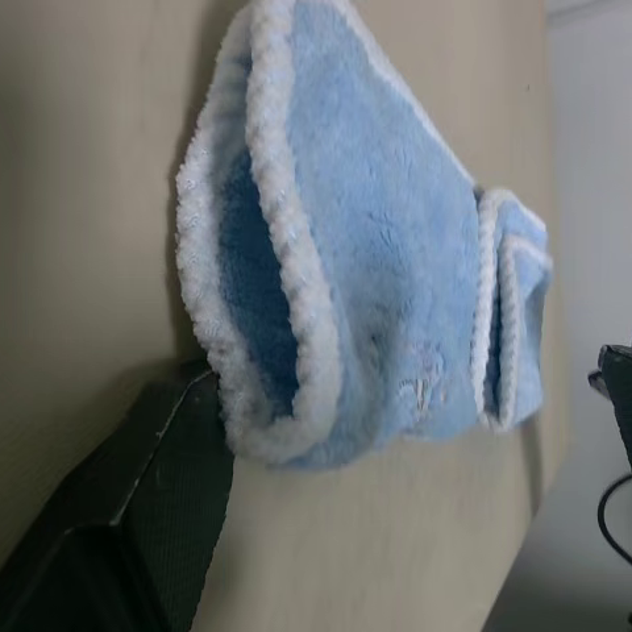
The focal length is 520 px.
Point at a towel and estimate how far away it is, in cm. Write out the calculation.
Location: (365, 290)
Edge pixels: (364, 26), (364, 452)
Apparent size = 452 - 26 = 426 px
Real size ≈ 9.6 cm
Distance = focal length · real size / apparent size = 520 · 9.6 / 426 = 11.7 cm
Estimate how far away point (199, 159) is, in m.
0.088
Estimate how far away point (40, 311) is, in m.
0.071
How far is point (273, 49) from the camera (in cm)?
8.7
